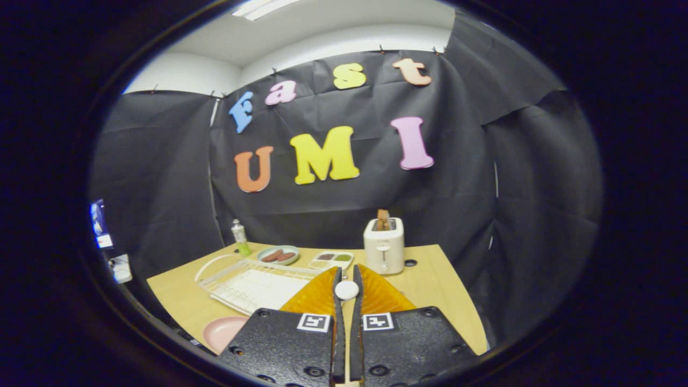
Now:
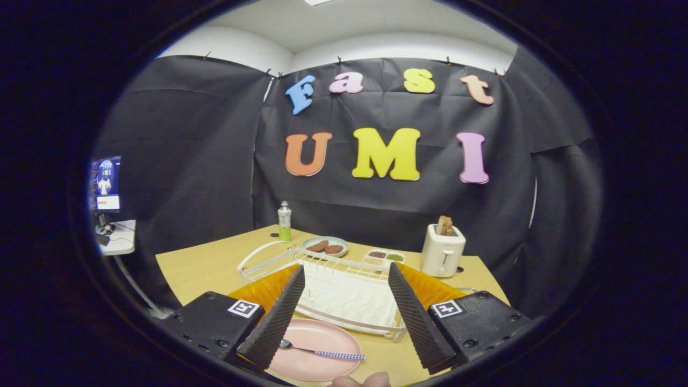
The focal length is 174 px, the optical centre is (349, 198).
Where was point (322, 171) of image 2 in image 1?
[270, 184]
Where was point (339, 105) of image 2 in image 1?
[275, 117]
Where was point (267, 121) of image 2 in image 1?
[216, 143]
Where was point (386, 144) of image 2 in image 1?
[321, 146]
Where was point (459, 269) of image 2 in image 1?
[410, 262]
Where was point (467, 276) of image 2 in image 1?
[419, 270]
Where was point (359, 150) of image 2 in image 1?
[297, 158]
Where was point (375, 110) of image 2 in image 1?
[308, 115]
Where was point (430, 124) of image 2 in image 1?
[363, 118]
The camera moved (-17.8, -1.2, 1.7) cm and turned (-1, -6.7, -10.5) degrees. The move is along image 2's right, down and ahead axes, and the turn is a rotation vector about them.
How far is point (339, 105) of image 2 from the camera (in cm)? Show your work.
Match in image 1: (275, 117)
Lens distortion: too large to triangulate
Estimated depth ≈ 88.2 cm
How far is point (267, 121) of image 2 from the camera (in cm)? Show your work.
Match in image 1: (216, 143)
Lens distortion: too large to triangulate
Estimated depth ≈ 102.3 cm
